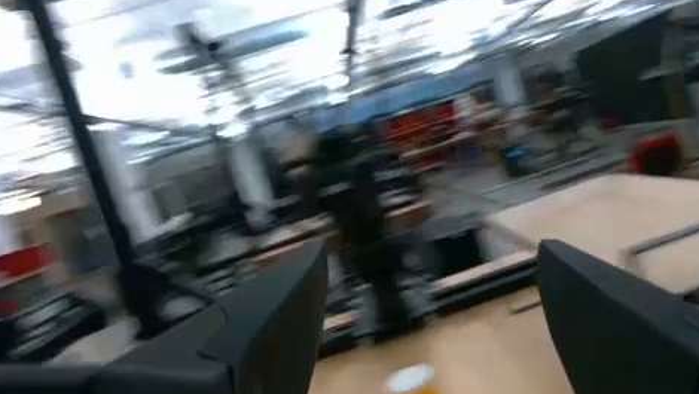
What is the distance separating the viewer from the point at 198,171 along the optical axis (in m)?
4.267

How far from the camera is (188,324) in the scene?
0.069m

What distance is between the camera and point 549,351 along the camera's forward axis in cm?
55.2

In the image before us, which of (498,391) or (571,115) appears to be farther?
(571,115)

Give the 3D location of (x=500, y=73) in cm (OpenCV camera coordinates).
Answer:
(153.5, -125.2, 472.6)

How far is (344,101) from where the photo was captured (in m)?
4.775

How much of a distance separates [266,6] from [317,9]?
46.7cm

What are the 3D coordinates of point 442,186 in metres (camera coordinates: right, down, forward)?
(0.957, -0.107, 4.873)

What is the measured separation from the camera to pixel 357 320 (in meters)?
0.796

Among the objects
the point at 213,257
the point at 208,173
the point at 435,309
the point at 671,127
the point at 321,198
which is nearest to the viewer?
the point at 321,198

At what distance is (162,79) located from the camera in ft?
14.615

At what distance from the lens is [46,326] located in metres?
0.914

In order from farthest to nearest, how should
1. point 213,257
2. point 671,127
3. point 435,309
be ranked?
point 671,127 → point 213,257 → point 435,309

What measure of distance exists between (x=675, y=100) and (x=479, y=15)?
203.0cm

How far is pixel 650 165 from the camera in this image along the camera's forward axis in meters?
3.207

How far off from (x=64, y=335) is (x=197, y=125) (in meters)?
3.730

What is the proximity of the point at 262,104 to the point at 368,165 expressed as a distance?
4.192m

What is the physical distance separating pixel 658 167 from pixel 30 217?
4.639 meters

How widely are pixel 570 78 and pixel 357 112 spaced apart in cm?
212.8

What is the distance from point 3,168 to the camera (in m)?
4.107

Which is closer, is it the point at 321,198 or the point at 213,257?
the point at 321,198

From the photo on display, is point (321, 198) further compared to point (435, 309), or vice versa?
point (435, 309)

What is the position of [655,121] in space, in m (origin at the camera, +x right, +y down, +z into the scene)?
(2.416, -0.596, 3.557)
